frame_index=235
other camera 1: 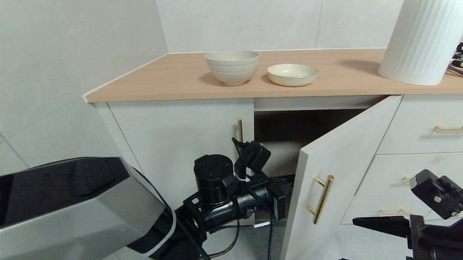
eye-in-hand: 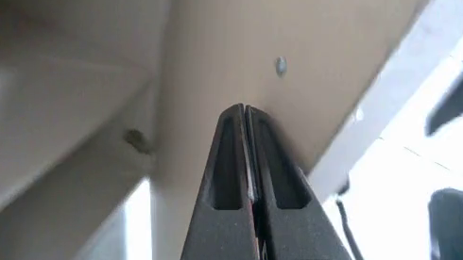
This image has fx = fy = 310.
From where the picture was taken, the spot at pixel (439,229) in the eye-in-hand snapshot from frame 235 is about 37.7 cm away.
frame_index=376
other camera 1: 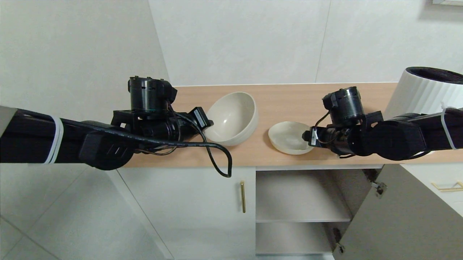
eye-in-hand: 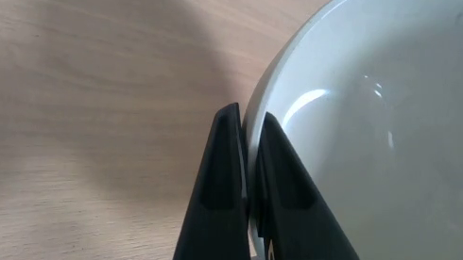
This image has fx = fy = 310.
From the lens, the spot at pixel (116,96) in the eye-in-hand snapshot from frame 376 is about 16.1 cm away.
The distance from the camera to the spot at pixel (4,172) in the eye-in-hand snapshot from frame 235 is 33.1 cm.
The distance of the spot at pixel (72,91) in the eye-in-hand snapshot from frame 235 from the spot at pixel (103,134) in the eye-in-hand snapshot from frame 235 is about 22.7 cm.
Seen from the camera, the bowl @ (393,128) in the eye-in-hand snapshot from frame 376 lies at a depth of 17.2 cm.
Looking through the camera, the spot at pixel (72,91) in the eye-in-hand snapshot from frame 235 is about 44.4 cm away.
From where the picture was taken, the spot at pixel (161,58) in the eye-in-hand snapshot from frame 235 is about 50.1 cm away.
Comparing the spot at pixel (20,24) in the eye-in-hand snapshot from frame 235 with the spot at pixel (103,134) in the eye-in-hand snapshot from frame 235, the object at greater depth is the spot at pixel (103,134) in the eye-in-hand snapshot from frame 235.
